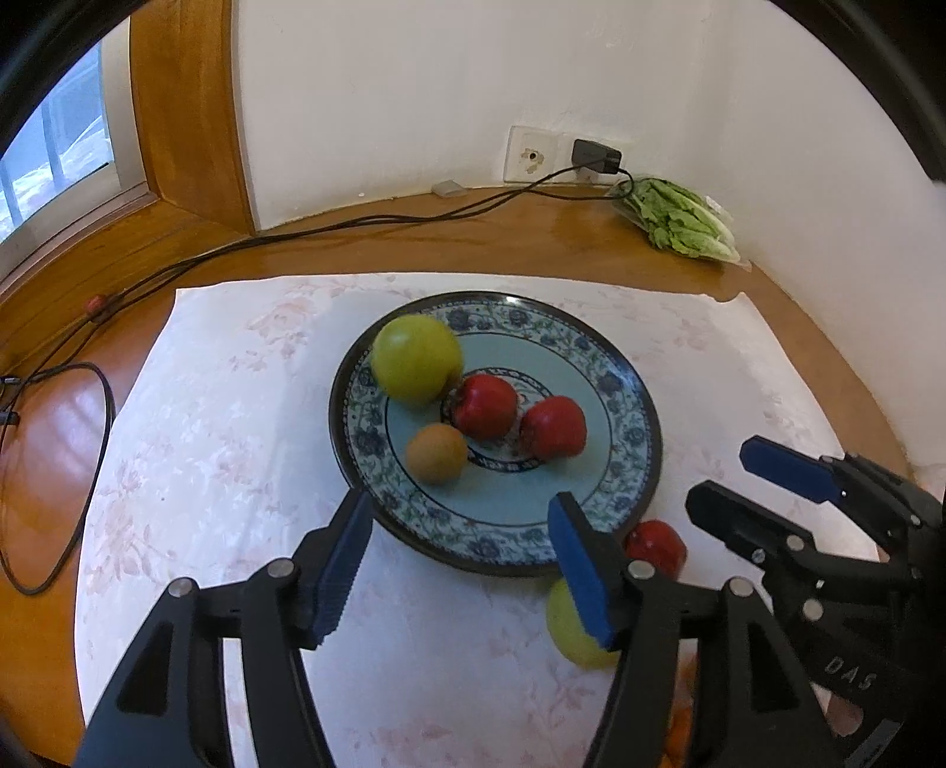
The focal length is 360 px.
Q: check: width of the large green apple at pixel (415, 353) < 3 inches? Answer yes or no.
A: Yes
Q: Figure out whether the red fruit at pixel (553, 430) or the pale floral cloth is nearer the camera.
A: I'd say the pale floral cloth.
